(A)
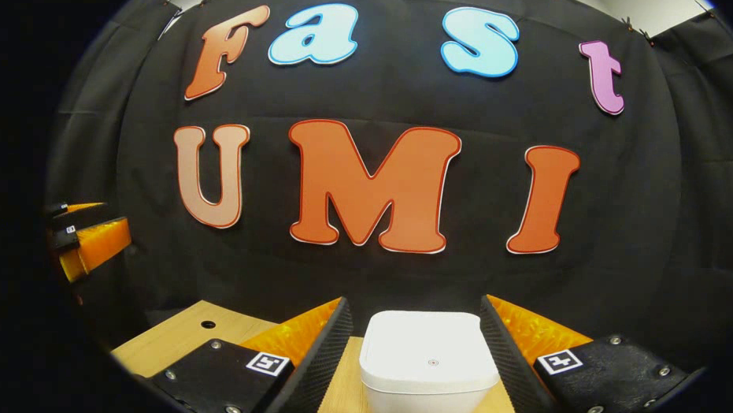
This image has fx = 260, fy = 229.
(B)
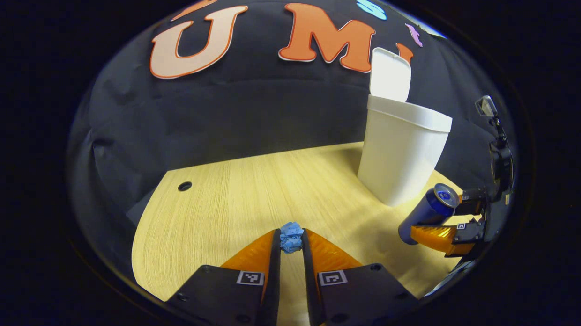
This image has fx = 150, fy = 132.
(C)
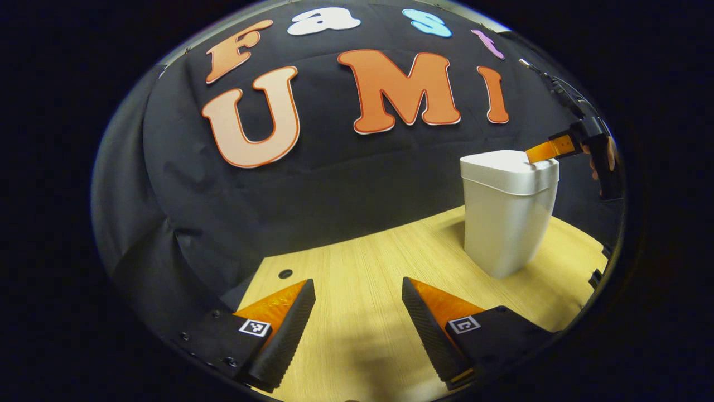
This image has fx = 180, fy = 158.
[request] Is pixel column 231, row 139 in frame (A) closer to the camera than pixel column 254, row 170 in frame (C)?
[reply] no
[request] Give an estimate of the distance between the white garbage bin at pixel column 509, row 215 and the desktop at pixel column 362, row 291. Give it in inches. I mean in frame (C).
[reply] 15.0 inches
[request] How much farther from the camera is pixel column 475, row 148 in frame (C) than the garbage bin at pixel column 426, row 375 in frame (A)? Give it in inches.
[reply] 8.7 inches
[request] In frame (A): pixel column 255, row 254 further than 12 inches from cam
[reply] yes
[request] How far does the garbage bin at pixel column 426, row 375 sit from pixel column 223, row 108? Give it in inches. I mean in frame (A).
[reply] 30.1 inches
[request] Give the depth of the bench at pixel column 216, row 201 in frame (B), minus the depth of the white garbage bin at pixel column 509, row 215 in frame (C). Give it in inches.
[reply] 4.3 inches
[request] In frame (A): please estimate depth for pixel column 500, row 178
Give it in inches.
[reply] 19.9 inches
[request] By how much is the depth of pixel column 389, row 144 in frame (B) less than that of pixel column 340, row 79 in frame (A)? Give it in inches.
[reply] 8.3 inches
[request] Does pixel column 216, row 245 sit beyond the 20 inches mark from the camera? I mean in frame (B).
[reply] no
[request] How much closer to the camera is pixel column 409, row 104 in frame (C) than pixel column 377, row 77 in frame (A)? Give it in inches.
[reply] 2.7 inches
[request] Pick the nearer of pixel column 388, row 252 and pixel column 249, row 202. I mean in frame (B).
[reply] pixel column 388, row 252
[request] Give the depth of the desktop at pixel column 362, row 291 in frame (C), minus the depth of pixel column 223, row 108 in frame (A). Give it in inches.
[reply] -6.1 inches
